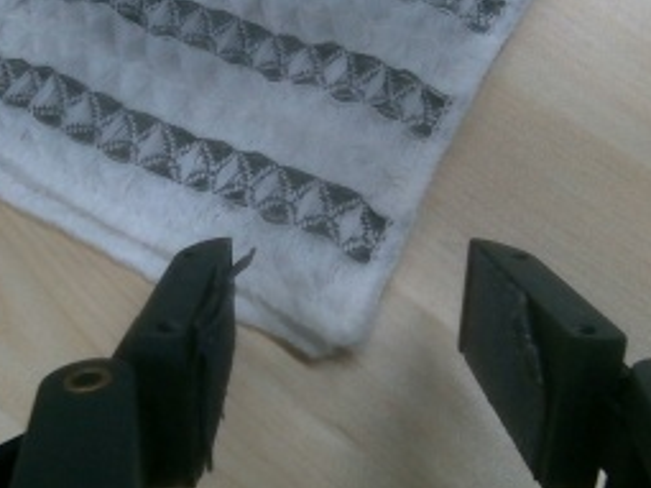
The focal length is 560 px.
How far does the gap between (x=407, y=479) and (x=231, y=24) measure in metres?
0.119

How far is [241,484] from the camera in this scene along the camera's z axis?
4.42 inches

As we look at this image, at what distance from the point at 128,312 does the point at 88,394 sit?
65 mm

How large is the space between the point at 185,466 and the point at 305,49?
0.110 meters

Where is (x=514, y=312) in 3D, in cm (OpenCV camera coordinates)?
(2.7, 1.0, 8.0)

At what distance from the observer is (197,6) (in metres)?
0.149

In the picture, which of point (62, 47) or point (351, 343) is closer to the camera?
point (351, 343)

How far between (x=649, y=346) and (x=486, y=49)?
0.082m

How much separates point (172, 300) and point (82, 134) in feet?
0.258

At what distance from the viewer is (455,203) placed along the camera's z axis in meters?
0.135

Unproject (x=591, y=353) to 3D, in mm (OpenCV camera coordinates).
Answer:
(32, 13, 68)

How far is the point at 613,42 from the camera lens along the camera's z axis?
152 mm

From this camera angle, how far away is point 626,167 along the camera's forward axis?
0.457 ft

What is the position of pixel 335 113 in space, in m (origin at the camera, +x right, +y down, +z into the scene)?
(0.002, -0.032, 0.137)

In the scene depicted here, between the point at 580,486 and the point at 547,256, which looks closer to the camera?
the point at 580,486

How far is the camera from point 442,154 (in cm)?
13.6

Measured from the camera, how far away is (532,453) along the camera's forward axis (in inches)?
2.97

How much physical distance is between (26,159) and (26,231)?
0.018 metres

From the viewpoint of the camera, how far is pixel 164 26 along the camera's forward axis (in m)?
0.146

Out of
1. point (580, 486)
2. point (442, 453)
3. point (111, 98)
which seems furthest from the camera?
point (111, 98)

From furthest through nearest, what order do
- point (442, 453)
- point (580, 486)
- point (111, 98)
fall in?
point (111, 98)
point (442, 453)
point (580, 486)

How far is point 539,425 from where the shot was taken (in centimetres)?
7.3

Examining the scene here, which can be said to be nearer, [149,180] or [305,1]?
[149,180]
